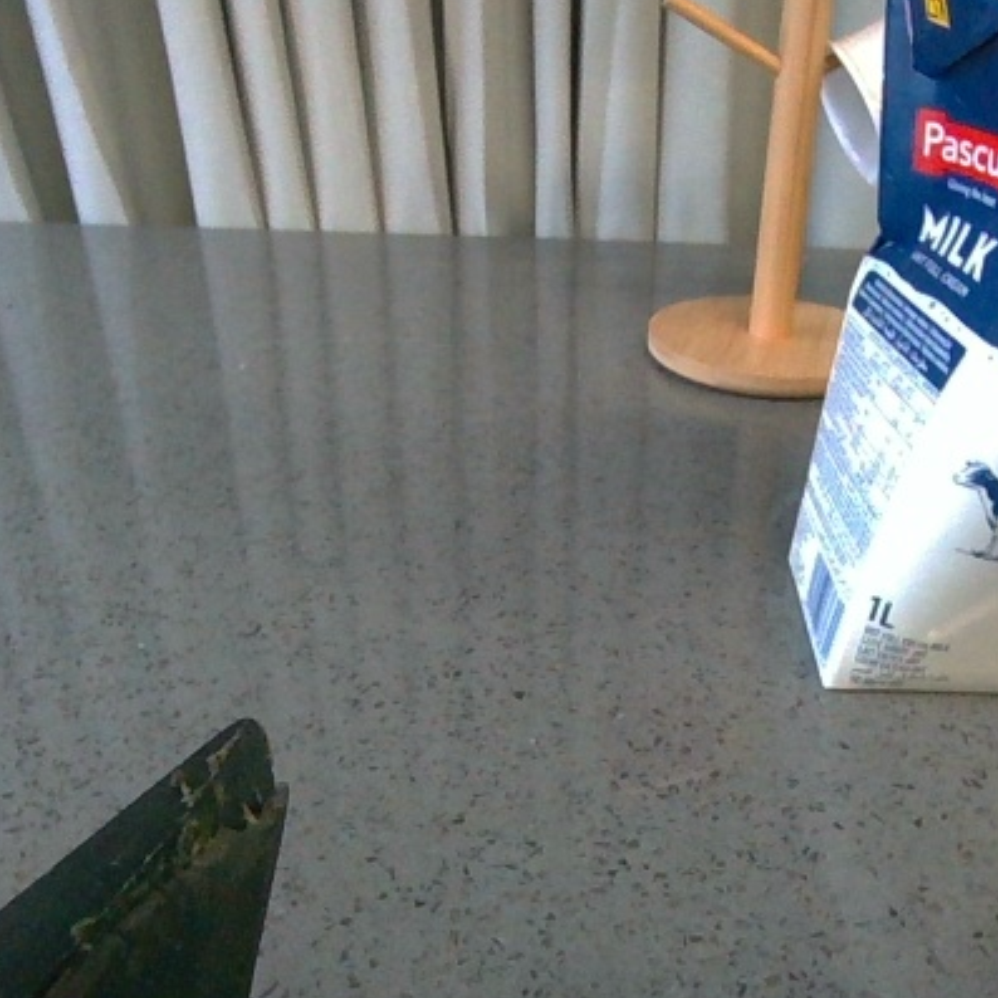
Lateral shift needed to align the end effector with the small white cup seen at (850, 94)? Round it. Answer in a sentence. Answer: Seen from the wrist camera, the small white cup seen at (850, 94) is offset from the fingertips by 5 inches right.
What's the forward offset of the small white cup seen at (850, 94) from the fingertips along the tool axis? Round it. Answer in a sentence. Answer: Looking down the gripper's axis, the fingertips are behind the small white cup seen at (850, 94) by 17 inches.
